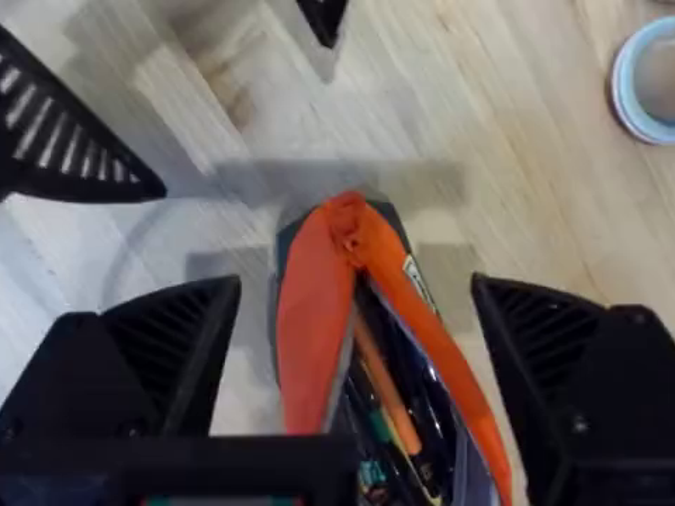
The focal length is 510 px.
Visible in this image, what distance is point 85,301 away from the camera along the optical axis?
0.32 metres

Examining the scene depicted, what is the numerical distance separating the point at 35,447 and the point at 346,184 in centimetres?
24.6

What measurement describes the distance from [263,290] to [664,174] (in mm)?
287

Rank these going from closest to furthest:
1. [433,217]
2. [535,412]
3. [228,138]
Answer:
[535,412]
[228,138]
[433,217]

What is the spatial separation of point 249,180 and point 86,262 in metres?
0.11

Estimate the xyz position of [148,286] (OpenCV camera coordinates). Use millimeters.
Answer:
(-116, 20, 319)

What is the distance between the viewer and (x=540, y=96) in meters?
0.33

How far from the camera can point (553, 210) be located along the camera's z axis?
0.35 metres

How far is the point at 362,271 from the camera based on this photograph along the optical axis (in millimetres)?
247

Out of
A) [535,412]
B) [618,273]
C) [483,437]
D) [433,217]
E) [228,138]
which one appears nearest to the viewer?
[535,412]

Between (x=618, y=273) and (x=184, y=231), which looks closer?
(x=184, y=231)

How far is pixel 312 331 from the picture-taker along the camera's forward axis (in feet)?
0.83

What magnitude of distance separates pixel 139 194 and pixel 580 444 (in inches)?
6.85

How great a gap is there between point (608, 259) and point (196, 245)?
0.28 meters

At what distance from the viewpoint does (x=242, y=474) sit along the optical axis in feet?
0.31

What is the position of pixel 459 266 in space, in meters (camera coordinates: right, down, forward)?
(0.081, 0.009, 0.343)

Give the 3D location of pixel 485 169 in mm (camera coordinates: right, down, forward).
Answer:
(98, -55, 336)

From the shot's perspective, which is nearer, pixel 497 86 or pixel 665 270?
pixel 497 86

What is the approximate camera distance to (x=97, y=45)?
29.7 centimetres

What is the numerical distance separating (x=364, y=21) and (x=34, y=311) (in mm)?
266

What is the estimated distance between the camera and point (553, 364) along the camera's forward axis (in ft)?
0.44

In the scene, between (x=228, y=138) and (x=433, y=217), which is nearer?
(x=228, y=138)

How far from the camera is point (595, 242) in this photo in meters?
0.35
